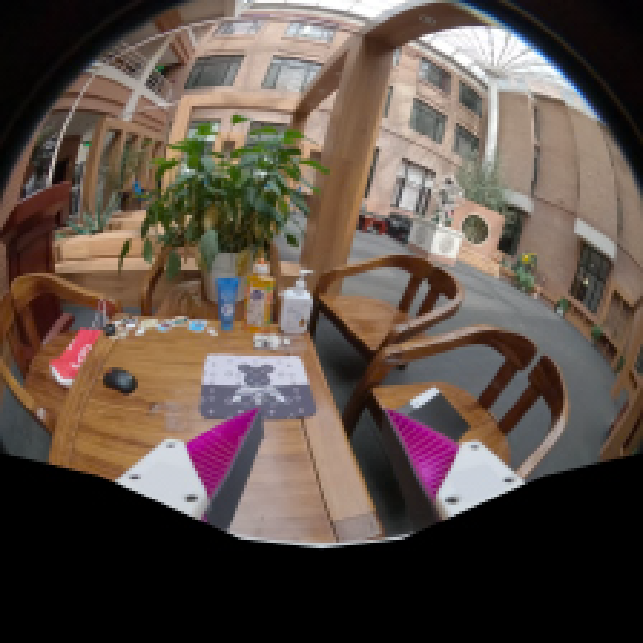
Locate a potted plant and estimate the distance from the camera (m).
Answer:
column 236, row 190, 0.966 metres
Estimate the distance between the camera and the point at column 374, row 314. [m]
Answer:
1.425
please estimate depth for the point at column 429, row 406
[m]
Answer:
0.808
Can you see whether the small black mouse or the point at column 475, row 294 is farther from the camera?
Answer:
point at column 475, row 294
Say the depth of the grey patterned mouse mat. [m]
Answer:
0.565
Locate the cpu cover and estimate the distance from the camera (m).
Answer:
no cpu cover in this image
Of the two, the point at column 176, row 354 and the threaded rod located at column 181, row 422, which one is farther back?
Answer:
not in the image
